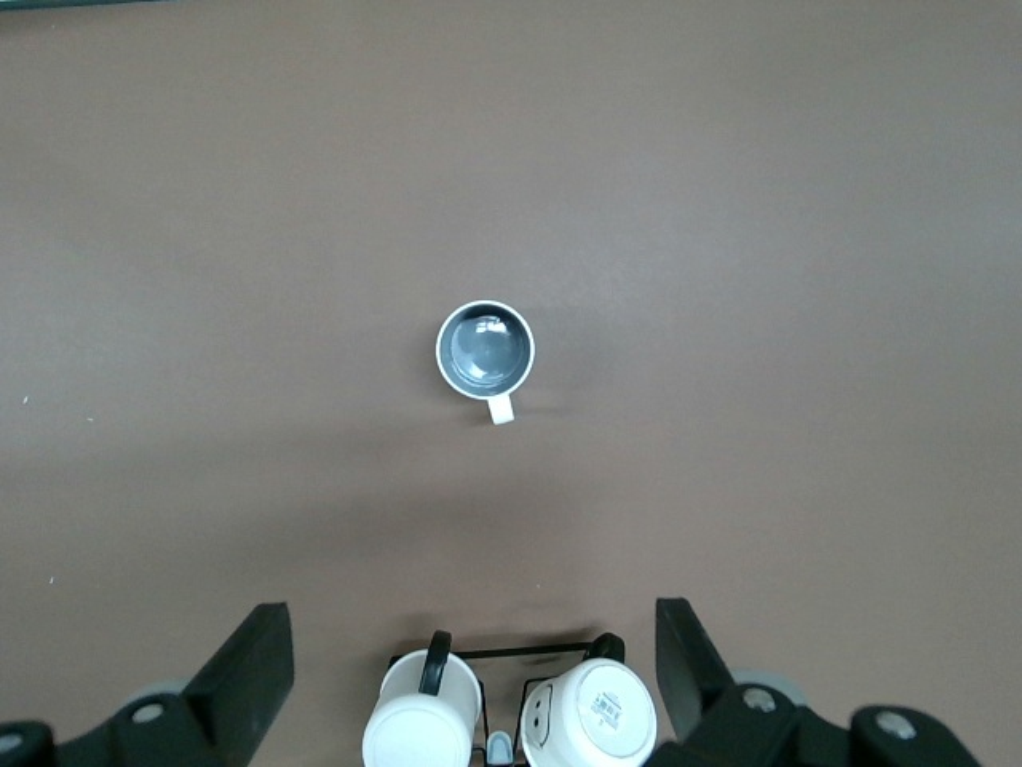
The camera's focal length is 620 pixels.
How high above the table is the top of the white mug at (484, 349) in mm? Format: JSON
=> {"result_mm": 40}
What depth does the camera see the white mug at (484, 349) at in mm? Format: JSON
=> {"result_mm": 603}
